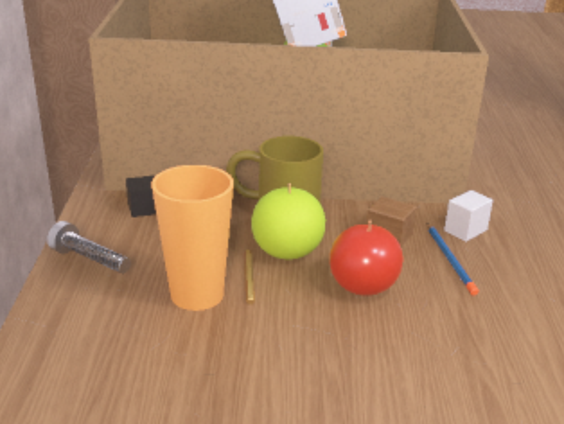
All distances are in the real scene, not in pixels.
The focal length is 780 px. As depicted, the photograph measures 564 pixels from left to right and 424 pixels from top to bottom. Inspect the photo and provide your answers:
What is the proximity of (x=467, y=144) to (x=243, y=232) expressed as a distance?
258mm

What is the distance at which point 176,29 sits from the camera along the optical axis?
108.0cm

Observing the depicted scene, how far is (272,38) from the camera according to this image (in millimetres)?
1082

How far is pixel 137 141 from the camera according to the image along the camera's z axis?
84.1 centimetres

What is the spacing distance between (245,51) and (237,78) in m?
0.029

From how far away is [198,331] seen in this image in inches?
25.84

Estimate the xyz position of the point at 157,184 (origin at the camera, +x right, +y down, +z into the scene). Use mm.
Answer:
(-104, -23, 651)

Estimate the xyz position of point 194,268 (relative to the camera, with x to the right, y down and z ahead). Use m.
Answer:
(-0.073, 0.048, 0.655)

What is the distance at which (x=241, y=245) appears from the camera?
77.8cm

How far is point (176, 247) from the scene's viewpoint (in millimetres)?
646

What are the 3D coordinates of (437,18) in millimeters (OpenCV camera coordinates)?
(209, -259, 1053)

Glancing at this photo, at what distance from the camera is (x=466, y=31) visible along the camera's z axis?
0.868 metres

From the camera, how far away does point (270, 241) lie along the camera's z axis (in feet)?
2.384

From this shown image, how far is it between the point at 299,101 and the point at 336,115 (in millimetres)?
43

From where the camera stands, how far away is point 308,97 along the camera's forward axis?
0.811 meters
